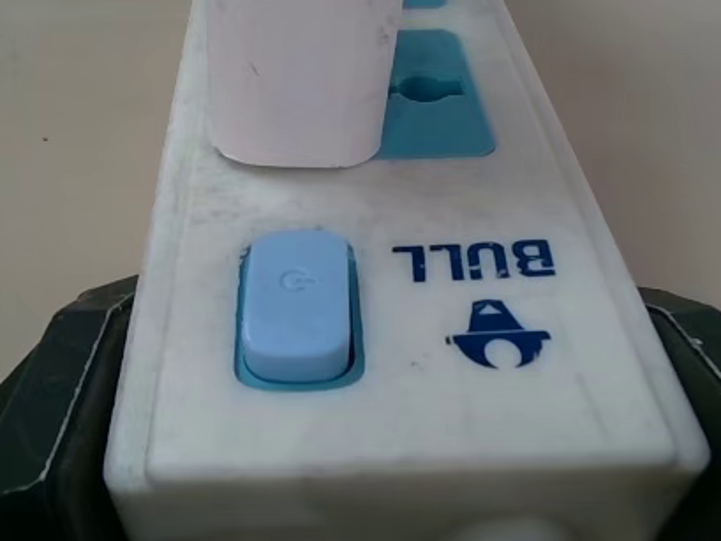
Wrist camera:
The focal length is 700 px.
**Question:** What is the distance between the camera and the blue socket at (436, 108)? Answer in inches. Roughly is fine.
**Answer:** 4

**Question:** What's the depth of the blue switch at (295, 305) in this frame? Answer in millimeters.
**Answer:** 69

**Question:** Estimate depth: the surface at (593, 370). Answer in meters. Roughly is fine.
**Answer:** 0.07

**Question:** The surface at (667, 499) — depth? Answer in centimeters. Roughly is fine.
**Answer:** 7

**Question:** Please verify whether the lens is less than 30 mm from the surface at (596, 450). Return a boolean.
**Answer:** false

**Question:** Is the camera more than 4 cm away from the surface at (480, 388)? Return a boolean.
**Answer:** true

